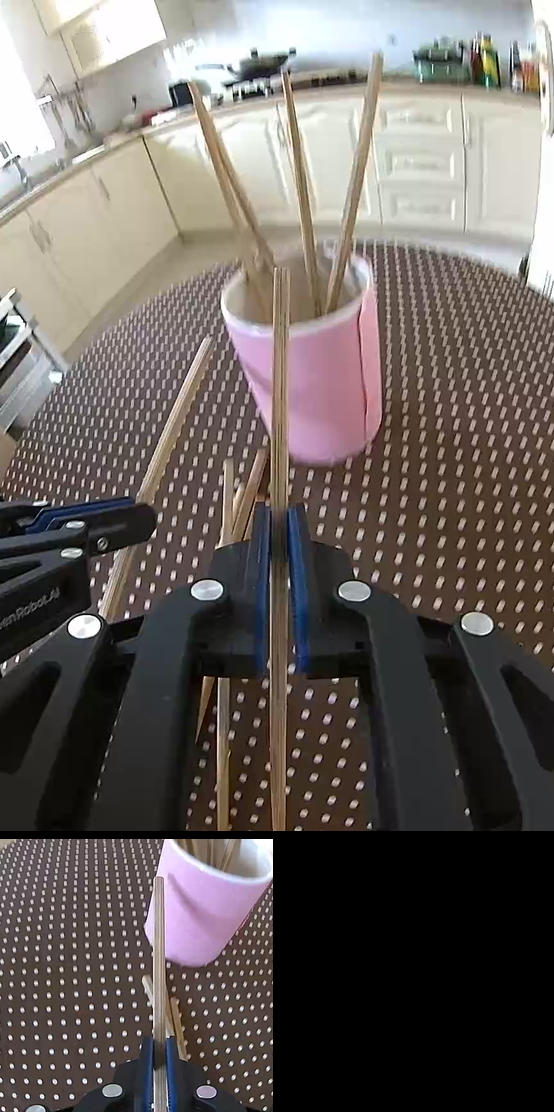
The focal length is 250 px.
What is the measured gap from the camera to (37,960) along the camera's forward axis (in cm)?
21.3

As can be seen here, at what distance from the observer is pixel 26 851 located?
273 mm

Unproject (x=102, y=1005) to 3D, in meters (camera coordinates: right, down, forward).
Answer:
(-0.027, 0.023, 0.198)

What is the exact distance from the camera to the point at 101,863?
0.890 feet

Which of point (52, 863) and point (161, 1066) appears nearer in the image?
point (161, 1066)

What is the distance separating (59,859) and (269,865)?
23.4cm

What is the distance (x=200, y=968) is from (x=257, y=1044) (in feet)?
0.29

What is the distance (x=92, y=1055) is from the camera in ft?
0.59

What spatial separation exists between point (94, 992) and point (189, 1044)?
8.7 centimetres

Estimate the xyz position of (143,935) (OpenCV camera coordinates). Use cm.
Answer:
(0.7, -3.8, 23.1)

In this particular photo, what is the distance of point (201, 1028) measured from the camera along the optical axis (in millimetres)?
196

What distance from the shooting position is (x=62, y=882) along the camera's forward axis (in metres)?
0.25

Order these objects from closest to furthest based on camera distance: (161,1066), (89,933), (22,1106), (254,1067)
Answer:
1. (161,1066)
2. (22,1106)
3. (254,1067)
4. (89,933)

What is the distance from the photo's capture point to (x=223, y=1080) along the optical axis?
0.18 meters

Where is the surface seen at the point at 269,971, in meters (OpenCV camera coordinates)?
(0.136, -0.005, 0.230)

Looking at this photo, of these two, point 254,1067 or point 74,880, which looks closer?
point 254,1067

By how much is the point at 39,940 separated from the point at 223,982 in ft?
0.57

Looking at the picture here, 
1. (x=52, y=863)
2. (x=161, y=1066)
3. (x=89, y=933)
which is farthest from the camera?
(x=52, y=863)

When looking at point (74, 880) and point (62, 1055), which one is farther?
point (74, 880)

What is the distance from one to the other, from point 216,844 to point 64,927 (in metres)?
0.15

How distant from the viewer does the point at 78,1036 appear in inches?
7.36

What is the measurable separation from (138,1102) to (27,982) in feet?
0.53

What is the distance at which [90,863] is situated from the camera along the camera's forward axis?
270 mm
